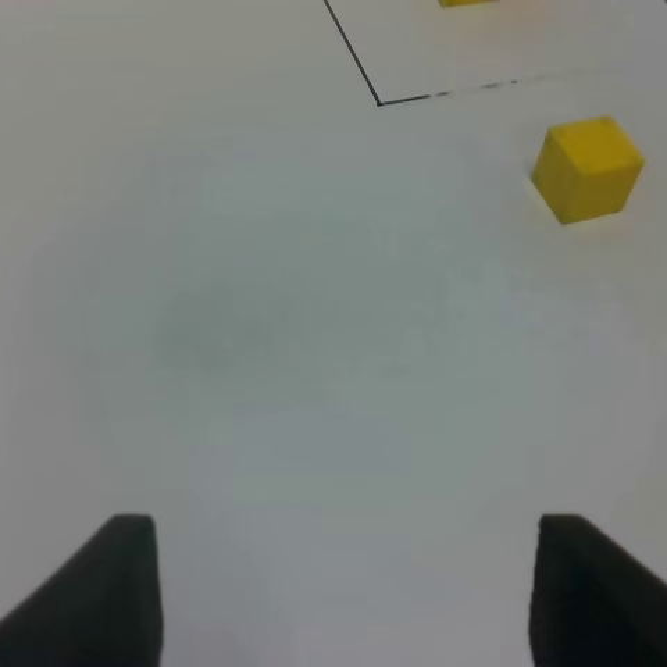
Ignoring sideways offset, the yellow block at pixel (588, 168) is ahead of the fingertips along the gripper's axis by 0.347 metres.
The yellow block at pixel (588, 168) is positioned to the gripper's right.
